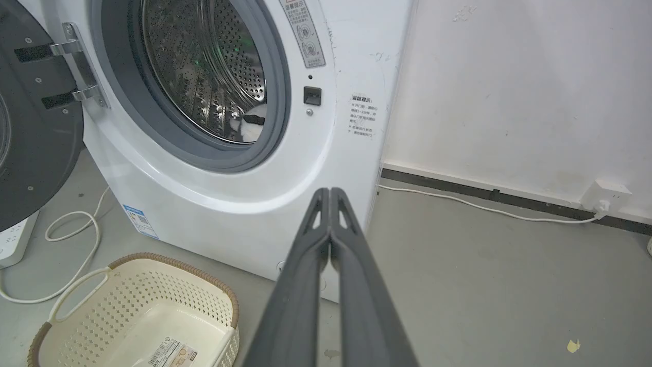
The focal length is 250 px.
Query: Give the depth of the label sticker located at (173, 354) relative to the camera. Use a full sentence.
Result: Relative to the camera, the label sticker located at (173, 354) sits at a depth of 49.4 centimetres.
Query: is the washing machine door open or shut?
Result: the washing machine door is open.
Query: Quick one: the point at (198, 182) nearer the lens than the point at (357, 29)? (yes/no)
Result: No
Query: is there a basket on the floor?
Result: yes, there's a cream-coloured basket on the floor.
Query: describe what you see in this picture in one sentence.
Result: a gripper points toward a white front-loading washing machine on a grey floor, with a cream plastic basket in front of it and a white wall to the right.
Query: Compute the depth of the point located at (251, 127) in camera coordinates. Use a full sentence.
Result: In camera coordinates, the point located at (251, 127) has a depth of 55.3 centimetres.
